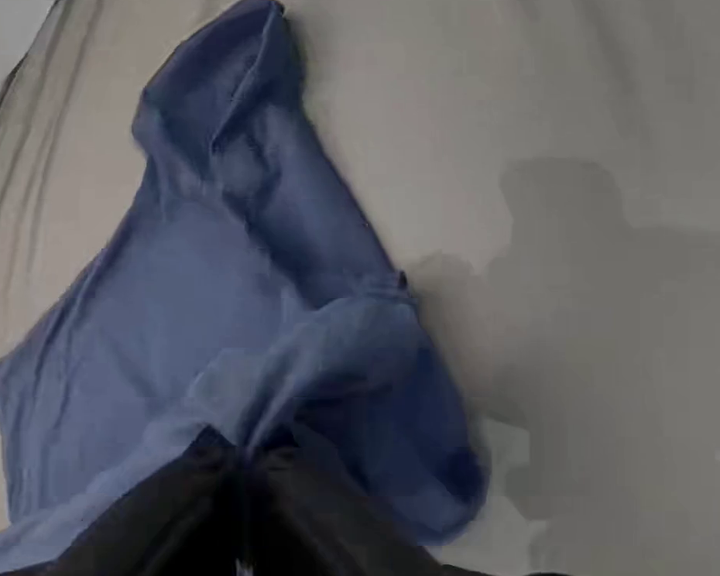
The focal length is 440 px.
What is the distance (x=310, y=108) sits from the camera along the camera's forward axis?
10.96 inches

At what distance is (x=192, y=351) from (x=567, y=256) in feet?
0.77

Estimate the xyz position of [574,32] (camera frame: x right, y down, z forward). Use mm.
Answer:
(124, -129, 198)

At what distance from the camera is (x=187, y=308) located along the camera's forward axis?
288 millimetres

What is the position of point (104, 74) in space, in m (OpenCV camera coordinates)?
(-0.321, -0.281, 0.459)

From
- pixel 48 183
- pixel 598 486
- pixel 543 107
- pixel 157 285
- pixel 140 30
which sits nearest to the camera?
pixel 598 486

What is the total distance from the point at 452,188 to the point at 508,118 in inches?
1.87

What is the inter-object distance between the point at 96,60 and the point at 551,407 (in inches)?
25.97

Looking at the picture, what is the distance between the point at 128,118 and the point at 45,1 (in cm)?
79.9

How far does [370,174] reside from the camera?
0.817 feet

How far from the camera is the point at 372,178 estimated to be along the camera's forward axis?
0.25 meters

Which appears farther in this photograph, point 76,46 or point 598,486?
point 76,46

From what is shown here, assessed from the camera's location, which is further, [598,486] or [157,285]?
[157,285]

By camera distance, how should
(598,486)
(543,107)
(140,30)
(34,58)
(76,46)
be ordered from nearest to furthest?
(598,486)
(543,107)
(140,30)
(76,46)
(34,58)

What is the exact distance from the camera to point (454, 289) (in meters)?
0.22

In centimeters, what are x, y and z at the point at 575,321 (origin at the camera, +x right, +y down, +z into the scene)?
(9.8, 1.6, 18.9)

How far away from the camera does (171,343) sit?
295 mm

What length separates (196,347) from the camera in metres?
0.28

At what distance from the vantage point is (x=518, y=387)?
0.646 feet

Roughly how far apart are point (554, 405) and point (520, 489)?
41 mm

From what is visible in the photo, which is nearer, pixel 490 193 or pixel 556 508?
pixel 556 508

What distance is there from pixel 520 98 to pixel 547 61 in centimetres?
2.7

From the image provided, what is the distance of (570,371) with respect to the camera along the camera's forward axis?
0.19 metres
